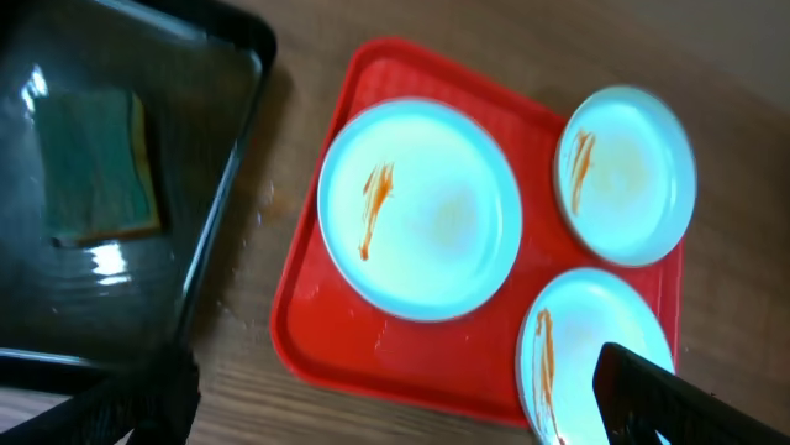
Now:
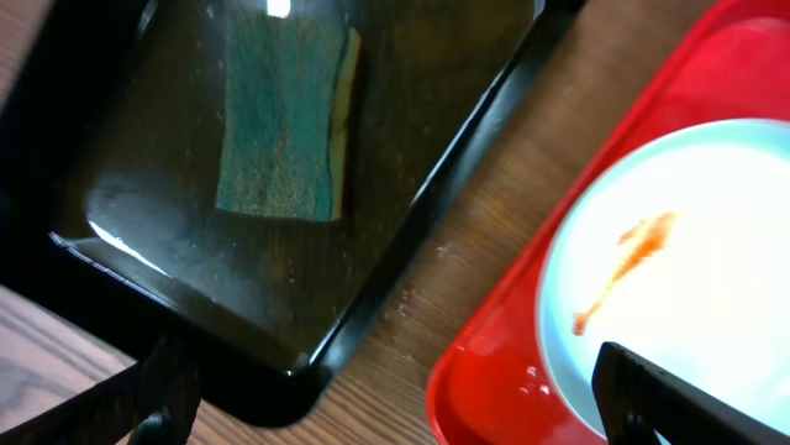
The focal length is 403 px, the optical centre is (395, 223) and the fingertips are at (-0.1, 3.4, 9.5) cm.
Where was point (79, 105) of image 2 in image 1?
out of view
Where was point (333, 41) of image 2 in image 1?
[121, 99]
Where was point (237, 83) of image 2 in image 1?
[46, 148]
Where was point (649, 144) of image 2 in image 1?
[350, 124]
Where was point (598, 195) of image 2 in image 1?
[337, 164]
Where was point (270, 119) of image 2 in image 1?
[81, 163]
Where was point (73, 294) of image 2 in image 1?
out of view
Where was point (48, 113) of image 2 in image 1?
out of view
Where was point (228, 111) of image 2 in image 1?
[42, 168]
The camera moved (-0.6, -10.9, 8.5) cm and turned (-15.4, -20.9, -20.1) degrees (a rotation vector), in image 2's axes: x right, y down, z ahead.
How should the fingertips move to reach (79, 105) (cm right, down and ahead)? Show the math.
Same point in image 1: out of view, so can't triangulate
Depth by eye ~ 19.9 cm
Right of the camera ~ -15.9 cm
Down from the camera ~ -5.9 cm
From the fingertips = (right, down, depth) - fingertips = (-15.9, -5.9, 19.9) - (-0.1, 3.4, 9.5) = (-15.8, -9.3, 10.4) cm
Between the fingers? no
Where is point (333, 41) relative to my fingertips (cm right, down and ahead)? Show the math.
Same point in image 1: (121, 99)
Lens distortion: small
Without the rotation = (121, 99) rotated by (15.4, 20.9, 20.1) degrees = (348, -69)
Parallax in y = -69 - 41 = -110 px
Pixels from centre = -69 - 223 = -292 px
Depth = (focal length * move down - pixels from centre * move ahead) / parallax = (403 * (-10.9) - (-292) * 8.5) / (-110) = (-4392.7 - (-2482)) / (-110) = -1910.7 / (-110) = 17.4 cm
Right of the camera = (x - centre x) * depth / focal length = (333 - 395) * 17.4 / 403 = -2.7 cm
Down from the camera = (y - centre y) * depth / focal length = (41 - 223) * 17.4 / 403 = -7.9 cm
From the fingertips = (right, down, depth) - fingertips = (-2.7, -7.9, 17.4) - (-0.1, 3.4, 9.5) = (-2.6, -11.3, 7.9) cm
Between the fingers? no
